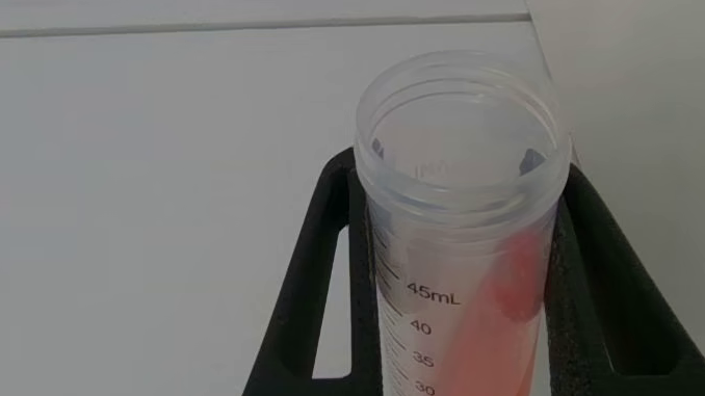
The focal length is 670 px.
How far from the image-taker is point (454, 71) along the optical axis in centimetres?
12.4

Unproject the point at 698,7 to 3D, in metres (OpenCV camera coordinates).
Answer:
(0.163, -0.090, 0.303)

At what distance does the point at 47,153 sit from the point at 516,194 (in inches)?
12.34

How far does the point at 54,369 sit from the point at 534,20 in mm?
361

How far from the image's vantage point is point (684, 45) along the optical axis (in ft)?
1.036

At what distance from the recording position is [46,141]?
0.358m

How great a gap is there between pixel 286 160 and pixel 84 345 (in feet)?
0.444

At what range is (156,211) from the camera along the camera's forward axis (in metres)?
0.350

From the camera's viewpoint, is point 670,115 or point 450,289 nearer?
point 450,289

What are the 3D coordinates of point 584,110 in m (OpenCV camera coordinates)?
(0.146, -0.054, 0.408)

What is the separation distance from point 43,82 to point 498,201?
1.096ft

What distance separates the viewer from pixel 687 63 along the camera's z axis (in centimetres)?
31.4

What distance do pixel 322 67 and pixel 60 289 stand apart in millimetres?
184

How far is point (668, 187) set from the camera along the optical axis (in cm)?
33.9

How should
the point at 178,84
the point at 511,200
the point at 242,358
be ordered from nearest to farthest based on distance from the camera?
the point at 511,200 → the point at 242,358 → the point at 178,84

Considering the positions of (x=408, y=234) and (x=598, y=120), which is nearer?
(x=408, y=234)

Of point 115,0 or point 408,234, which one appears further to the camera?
point 115,0

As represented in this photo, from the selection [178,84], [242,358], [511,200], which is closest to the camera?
[511,200]

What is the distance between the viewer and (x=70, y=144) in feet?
1.177

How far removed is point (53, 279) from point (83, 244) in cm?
2.1

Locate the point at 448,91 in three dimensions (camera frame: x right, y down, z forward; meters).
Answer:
(0.018, -0.020, 0.125)

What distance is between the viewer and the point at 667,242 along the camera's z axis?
344 millimetres

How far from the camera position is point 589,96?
40.1cm
